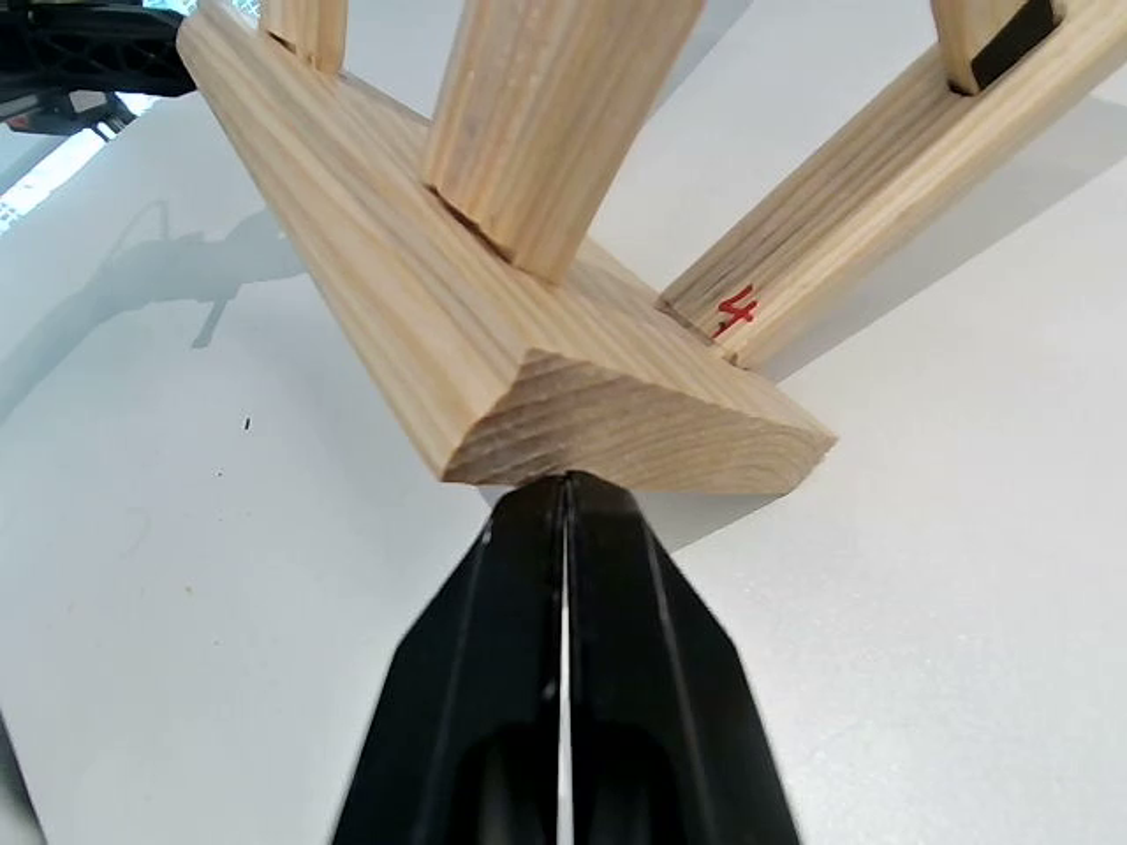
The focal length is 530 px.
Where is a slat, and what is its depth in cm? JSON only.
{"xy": [553, 80], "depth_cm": 8.1}
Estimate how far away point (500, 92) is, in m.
0.087
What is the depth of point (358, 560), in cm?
21.1
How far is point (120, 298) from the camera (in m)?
0.369
